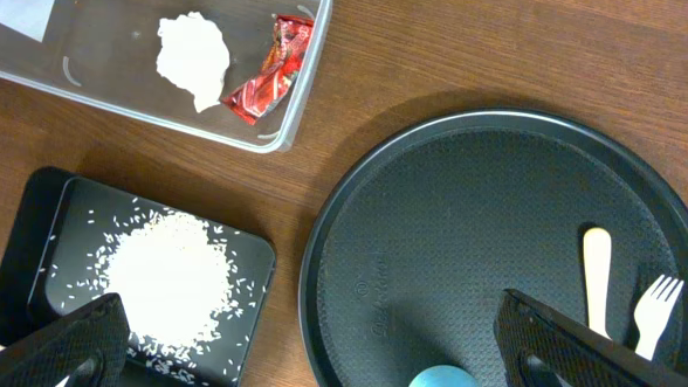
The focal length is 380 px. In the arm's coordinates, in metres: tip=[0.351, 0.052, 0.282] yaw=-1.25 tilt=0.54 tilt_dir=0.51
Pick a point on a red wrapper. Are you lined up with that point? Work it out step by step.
Red wrapper: pixel (252, 101)
Where the gripper would land: (347, 233)
Offset right in the picture ~ -0.094 m
Offset up in the picture ~ 0.130 m
Picture right, in the arm's axes = (cos(yaw), sin(yaw)) = (cos(-1.25), sin(-1.25)) = (0.315, -0.949)
Picture up, in the arm's axes = (-sin(yaw), cos(yaw)) = (0.949, 0.315)
Move = offset right * picture right + offset up * picture up = -0.094 * (0.315, -0.949) + 0.130 * (0.949, 0.315) = (0.094, 0.130) m
Goal = tip + move = (0.351, 0.052) + (0.094, 0.130) = (0.445, 0.182) m
Distance to move = sqrt(0.094**2 + 0.130**2) = 0.160 m
Lined up (within 0.02 m)? 0.160 >= 0.02, so no
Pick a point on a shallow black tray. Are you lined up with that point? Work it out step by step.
Shallow black tray: pixel (458, 215)
Where the gripper would land: (347, 233)
Offset right in the picture ~ 0.108 m
Offset up in the picture ~ 0.019 m
Picture right, in the arm's axes = (cos(yaw), sin(yaw)) = (cos(-1.25), sin(-1.25)) = (0.315, -0.949)
Picture up, in the arm's axes = (-sin(yaw), cos(yaw)) = (0.949, 0.315)
Move = offset right * picture right + offset up * picture up = 0.108 * (0.315, -0.949) + 0.019 * (0.949, 0.315) = (0.052, -0.097) m
Goal = tip + move = (0.351, 0.052) + (0.052, -0.097) = (0.403, -0.045) m
Distance to move = sqrt(0.052**2 + (-0.097)**2) = 0.110 m
Lined up (within 0.02 m)? 0.110 >= 0.02, so no
